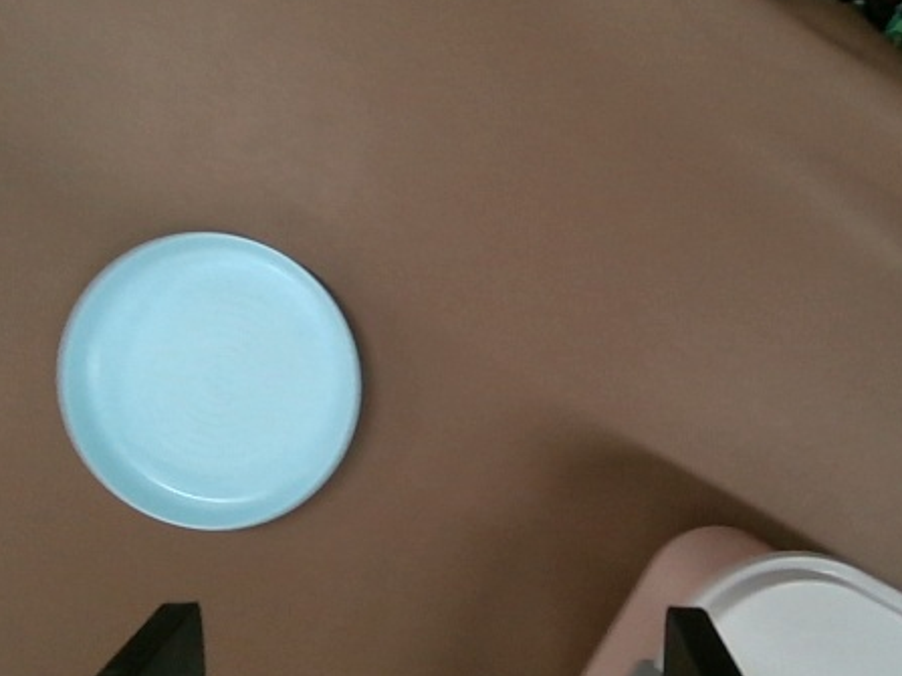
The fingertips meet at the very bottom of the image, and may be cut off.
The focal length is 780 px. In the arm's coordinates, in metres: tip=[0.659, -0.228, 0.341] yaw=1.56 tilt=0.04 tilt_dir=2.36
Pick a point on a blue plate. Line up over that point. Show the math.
Blue plate: at (208, 380)
Where the gripper would land: (451, 419)
Offset right in the picture ≈ -0.154 m
Offset up in the picture ≈ 0.029 m
Picture right, in the arm's axes = (cos(yaw), sin(yaw)) = (cos(1.56), sin(1.56)) = (0.011, 1.000)
Picture up, in the arm's axes = (-sin(yaw), cos(yaw)) = (-1.000, 0.011)
Move = offset right × picture right + offset up × picture up = -0.154 × (0.011, 1.000) + 0.029 × (-1.000, 0.011) = (-0.031, -0.154) m
Goal = tip + move = (0.659, -0.228) + (-0.031, -0.154) = (0.628, -0.382) m
Length of the move = √((-0.031)² + (-0.154)²) = 0.157 m
Lined up to begin with (within 0.02 m)? 0.157 ≥ 0.02, so no
